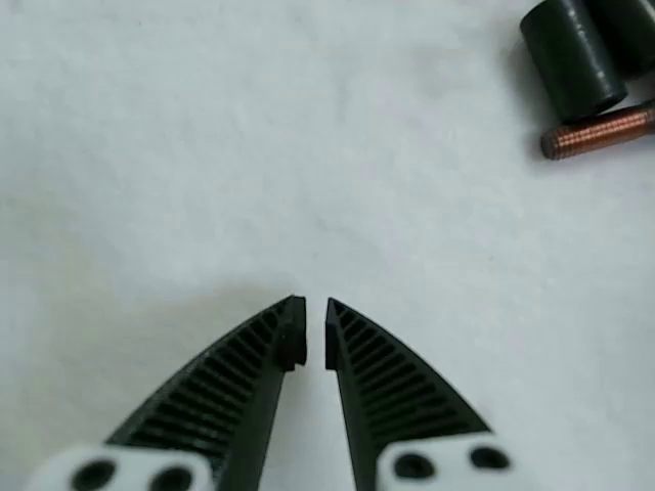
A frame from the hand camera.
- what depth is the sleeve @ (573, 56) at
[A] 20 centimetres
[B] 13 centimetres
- B
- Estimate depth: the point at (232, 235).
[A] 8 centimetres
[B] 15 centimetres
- B
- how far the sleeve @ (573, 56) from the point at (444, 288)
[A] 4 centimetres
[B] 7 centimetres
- B
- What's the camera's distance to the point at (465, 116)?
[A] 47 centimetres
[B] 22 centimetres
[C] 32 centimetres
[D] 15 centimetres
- D
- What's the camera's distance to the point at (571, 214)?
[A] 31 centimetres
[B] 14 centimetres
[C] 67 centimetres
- B
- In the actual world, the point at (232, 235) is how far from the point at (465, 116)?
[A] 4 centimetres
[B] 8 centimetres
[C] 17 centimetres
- B
